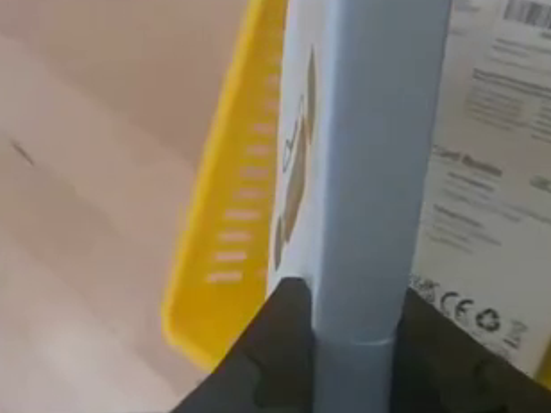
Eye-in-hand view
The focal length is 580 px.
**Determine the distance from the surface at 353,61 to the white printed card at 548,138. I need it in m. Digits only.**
0.11

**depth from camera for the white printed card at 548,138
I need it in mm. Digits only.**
161

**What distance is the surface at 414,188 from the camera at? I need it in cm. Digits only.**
8

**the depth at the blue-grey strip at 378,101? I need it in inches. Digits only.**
3

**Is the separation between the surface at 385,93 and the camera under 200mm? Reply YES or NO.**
YES

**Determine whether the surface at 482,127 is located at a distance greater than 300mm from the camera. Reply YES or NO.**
NO

